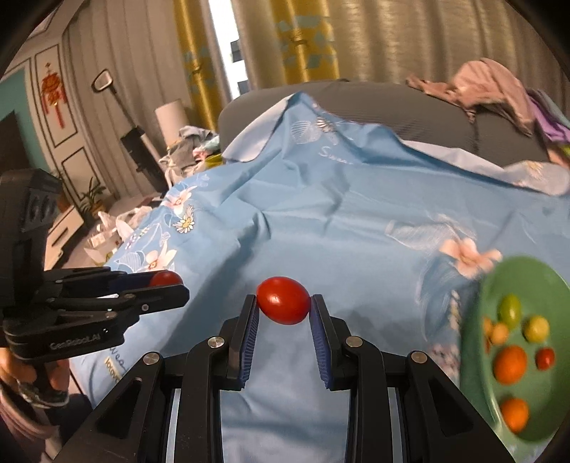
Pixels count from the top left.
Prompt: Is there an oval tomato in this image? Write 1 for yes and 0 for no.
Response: 1

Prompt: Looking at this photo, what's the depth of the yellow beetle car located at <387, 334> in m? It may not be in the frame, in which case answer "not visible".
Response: not visible

